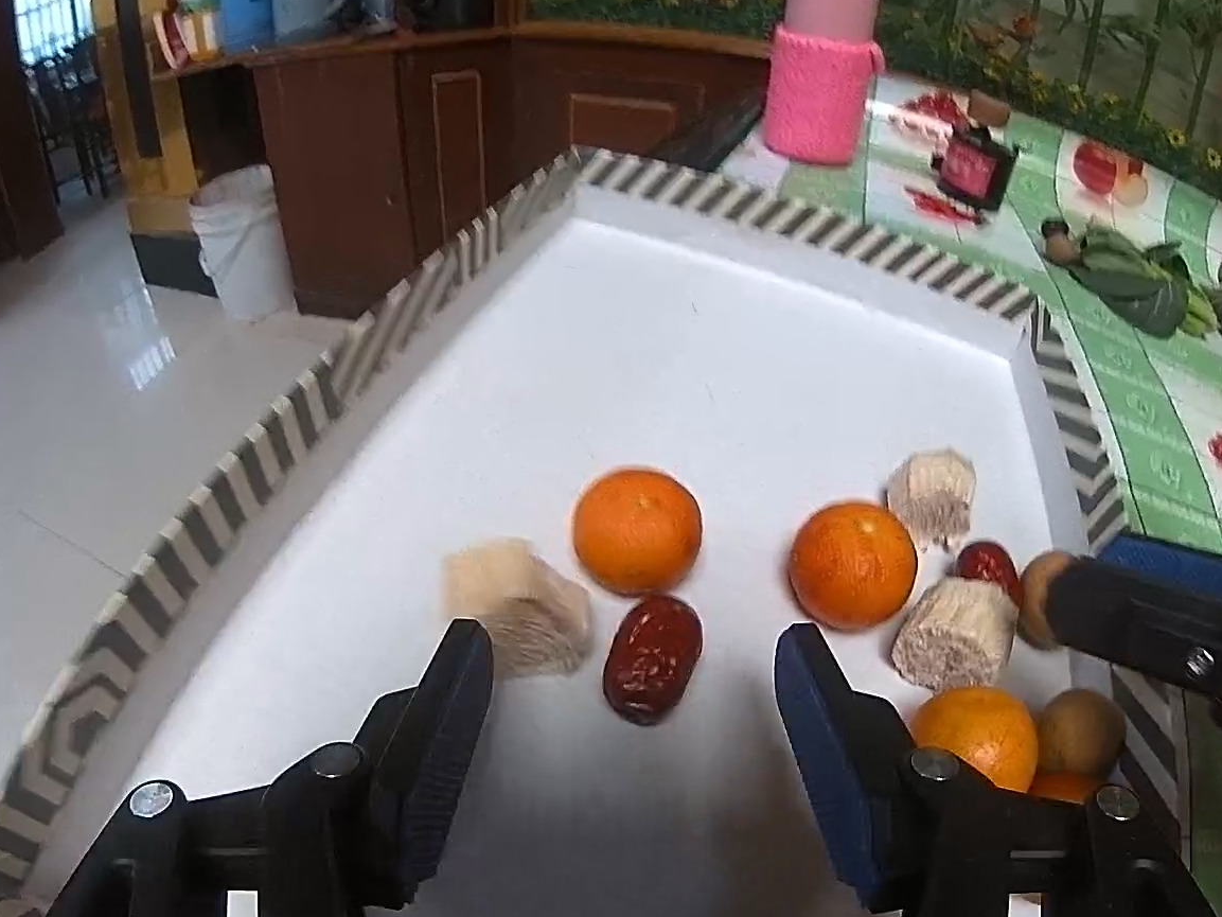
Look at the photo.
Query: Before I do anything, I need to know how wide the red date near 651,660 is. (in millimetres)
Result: To grasp the red date near 651,660, the gripper must open about 18 mm.
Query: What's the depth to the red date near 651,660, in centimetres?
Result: The red date near 651,660 is at a depth of 13 cm.
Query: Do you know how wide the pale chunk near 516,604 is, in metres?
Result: The pale chunk near 516,604 measures 0.03 m across.
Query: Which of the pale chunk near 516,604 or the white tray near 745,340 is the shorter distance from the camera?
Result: Measured from the camera, the closer of the pale chunk near 516,604 and the white tray near 745,340 is the pale chunk.
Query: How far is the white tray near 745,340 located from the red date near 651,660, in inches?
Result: Between the white tray near 745,340 and the red date near 651,660, the distance is 6 in.
